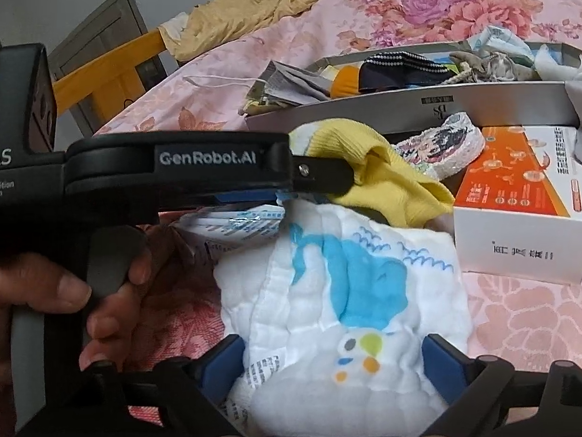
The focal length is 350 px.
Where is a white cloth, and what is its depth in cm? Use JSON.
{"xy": [334, 306], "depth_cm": 13.2}
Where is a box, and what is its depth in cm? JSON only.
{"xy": [524, 206], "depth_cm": 15.6}
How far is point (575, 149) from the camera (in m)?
0.182
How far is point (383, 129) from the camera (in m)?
0.264
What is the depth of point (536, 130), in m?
0.214
